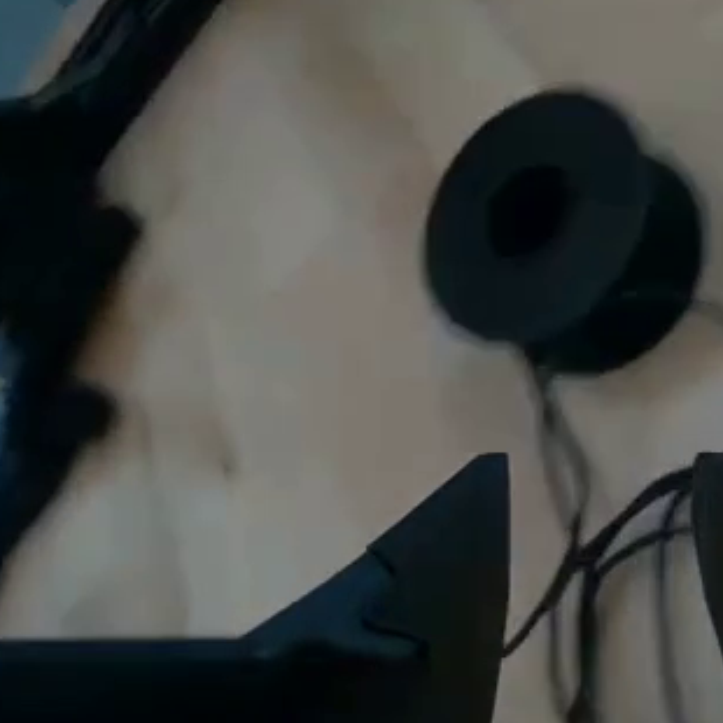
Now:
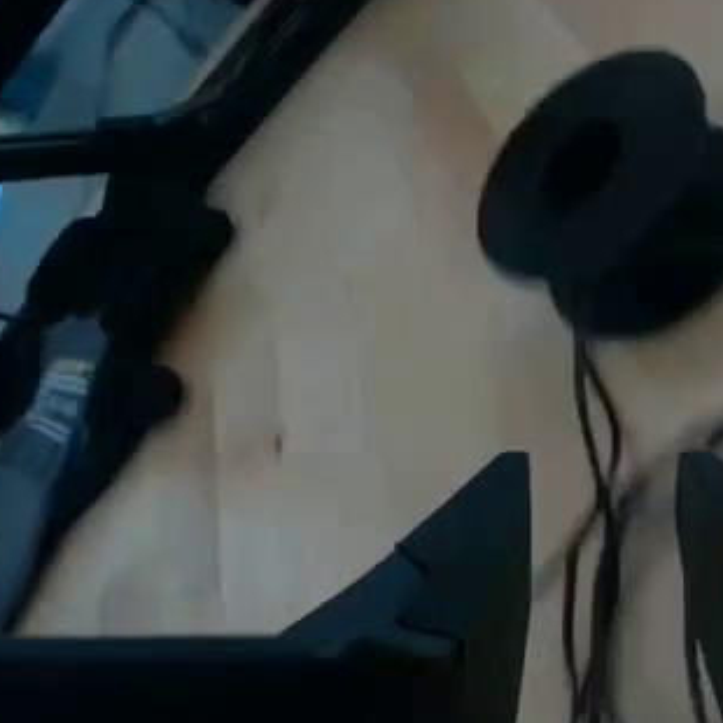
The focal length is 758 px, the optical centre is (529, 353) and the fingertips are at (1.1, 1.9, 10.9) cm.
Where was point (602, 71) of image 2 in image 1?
[539, 111]
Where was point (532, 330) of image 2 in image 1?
[485, 361]
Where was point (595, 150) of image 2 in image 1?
[540, 196]
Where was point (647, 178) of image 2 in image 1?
[598, 237]
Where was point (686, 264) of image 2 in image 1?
[638, 308]
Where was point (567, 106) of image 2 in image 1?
[504, 147]
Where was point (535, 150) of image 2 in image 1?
[475, 193]
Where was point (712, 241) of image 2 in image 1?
[661, 287]
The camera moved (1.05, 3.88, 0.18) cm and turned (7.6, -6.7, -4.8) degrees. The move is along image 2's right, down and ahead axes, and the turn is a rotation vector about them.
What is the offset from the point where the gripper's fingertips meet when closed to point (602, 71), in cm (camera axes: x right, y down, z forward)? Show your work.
Same point in image 1: (539, 111)
Lens distortion: small
Corrected for the turn = (539, 111) rotated by (-7.6, 6.7, 4.8) degrees = (642, 221)
Disparity in y = 221 - 71 = 150 px
Pixels from centre = 221 - 353 = -132 px
Depth = (focal length × move down - pixels from centre × move ahead) / disparity = (758 × 3.88 - (-132) × 0.18) / 150 = (2941.04 - (-23.76)) / 150 = 2964.8 / 150 = 19.8 cm
Right of the camera = (x - centre x) × depth / focal length = (602 - 529) × 19.8 / 758 = 1.9 cm
Down from the camera = (y - centre y) × depth / focal length = (71 - 353) × 19.8 / 758 = -7.4 cm
Offset = (right, down, depth) - fingertips = (1.9, -7.4, 19.8) - (1.1, 1.9, 10.9) = (0.8, -9.3, 8.9) cm
Between the fingers? no
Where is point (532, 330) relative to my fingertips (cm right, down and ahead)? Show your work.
Same point in image 1: (485, 361)
Lens distortion: small
Corrected for the turn = (485, 361) rotated by (-7.6, 6.7, 4.8) degrees = (569, 462)
Disparity in y = 462 - 330 = 132 px
Pixels from centre = 462 - 353 = 109 px
Depth = (focal length × move down - pixels from centre × move ahead) / disparity = (758 × 3.88 - 109 × 0.18) / 132 = (2941.04 - 19.62) / 132 = 2921.42 / 132 = 22.1 cm
Right of the camera = (x - centre x) × depth / focal length = (532 - 529) × 22.1 / 758 = 0.1 cm
Down from the camera = (y - centre y) × depth / focal length = (330 - 353) × 22.1 / 758 = -0.7 cm
Offset = (right, down, depth) - fingertips = (0.1, -0.7, 22.1) - (1.1, 1.9, 10.9) = (-1.0, -2.6, 11.2) cm
Between the fingers? no
